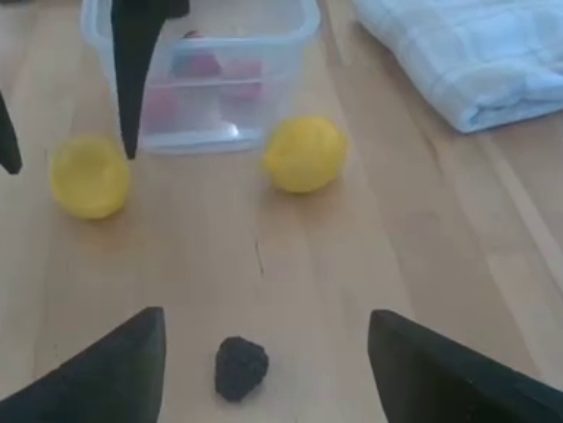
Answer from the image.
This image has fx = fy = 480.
[request] On screen, is the white cloth at pixel (506, 59) positioned down or up compared with the dark berry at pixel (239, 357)?
[reply] up
[request] left or right: which way does the white cloth at pixel (506, 59) go to reach the dark berry?
[reply] left
[request] Depth from the camera, the white cloth at pixel (506, 59) as reference: is the dark berry farther or closer?
[reply] closer
